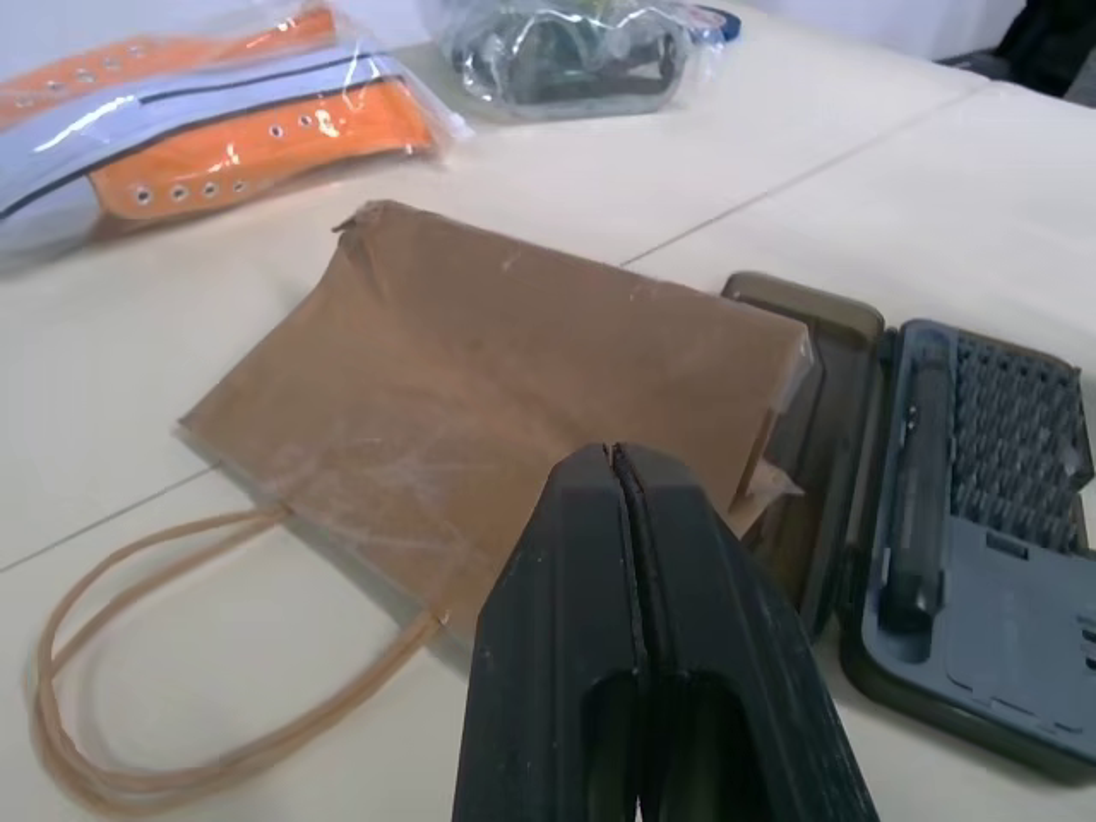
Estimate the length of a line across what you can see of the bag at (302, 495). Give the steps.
Physical size ≈ 21.7 cm
Endpoints: (41, 640), (682, 286)
Size in the image = √((682 − 41)² + (640 − 286)²) = 732 px
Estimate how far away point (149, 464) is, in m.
0.242
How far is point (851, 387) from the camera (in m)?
0.287
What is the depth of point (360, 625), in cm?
20.3
